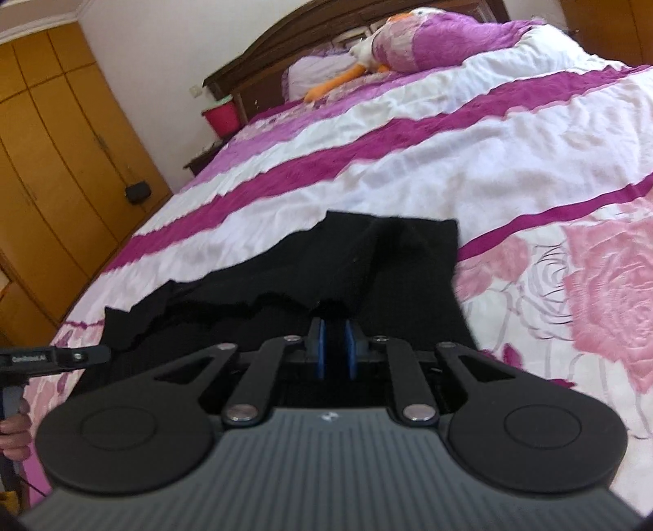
The spot at <211, 121> has a depth from the camera of 72.7 in.
In this image, the depth of the spot at <360, 79> is roughly 42.2 in.
The range from the camera to the spot at <504, 275> is 6.6 in.
Looking at the spot at <219, 187> and the spot at <254, 362>, the one further back is the spot at <219, 187>.
The spot at <394, 202> sits 11.3 in from the camera.
The estimated distance from the spot at <219, 187> to the spot at <360, 79> is 28.7 in.
